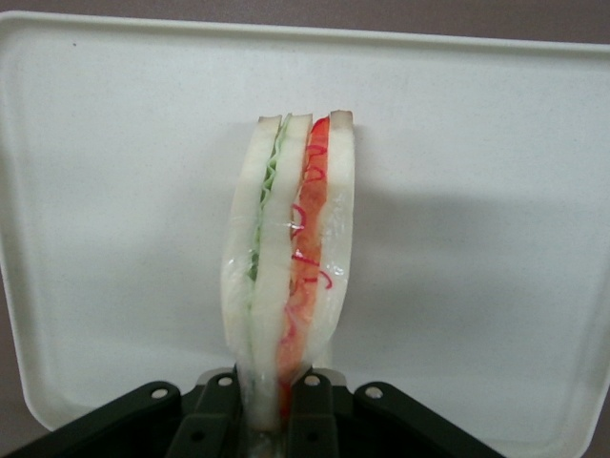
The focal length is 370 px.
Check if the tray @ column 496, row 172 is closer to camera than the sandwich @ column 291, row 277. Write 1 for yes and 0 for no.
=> 0
